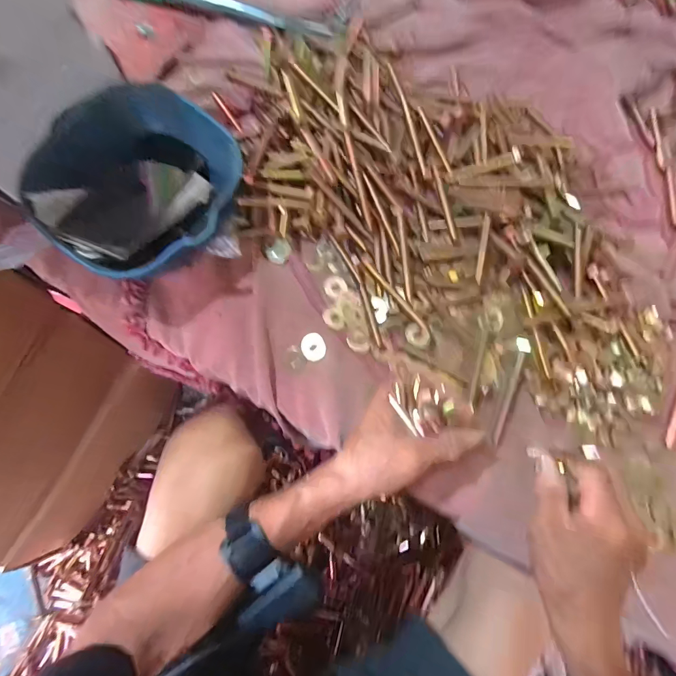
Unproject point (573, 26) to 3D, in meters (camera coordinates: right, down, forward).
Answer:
(0.314, -0.414, 0.524)

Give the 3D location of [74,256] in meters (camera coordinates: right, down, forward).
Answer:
(-0.239, -0.074, 0.357)

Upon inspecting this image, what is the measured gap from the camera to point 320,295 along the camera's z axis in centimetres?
43.1

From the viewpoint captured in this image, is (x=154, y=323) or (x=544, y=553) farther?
(x=154, y=323)

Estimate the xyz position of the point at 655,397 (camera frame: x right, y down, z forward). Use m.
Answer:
(0.324, 0.060, 0.403)

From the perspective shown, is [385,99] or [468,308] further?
[385,99]

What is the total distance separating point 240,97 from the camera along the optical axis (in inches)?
19.20

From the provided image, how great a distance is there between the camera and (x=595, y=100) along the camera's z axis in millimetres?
516

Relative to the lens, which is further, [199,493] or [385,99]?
[385,99]

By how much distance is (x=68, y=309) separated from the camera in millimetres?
525

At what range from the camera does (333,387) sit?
1.331ft

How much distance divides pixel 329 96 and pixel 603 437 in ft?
1.610

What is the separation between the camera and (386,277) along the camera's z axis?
16.72 inches

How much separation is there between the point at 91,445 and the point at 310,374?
477mm

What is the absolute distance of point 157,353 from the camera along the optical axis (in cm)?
43.0

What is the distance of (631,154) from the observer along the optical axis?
0.495 metres

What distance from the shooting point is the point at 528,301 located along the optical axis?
0.414 m

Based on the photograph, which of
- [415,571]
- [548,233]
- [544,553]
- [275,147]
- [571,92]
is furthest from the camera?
[415,571]

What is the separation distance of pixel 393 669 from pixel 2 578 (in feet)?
2.432

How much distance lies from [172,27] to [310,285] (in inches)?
16.45

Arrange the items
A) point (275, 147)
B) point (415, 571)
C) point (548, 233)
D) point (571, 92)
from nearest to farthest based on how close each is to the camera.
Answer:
1. point (548, 233)
2. point (275, 147)
3. point (571, 92)
4. point (415, 571)

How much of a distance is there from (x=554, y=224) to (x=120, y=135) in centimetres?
45.6

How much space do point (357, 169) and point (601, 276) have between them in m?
0.292
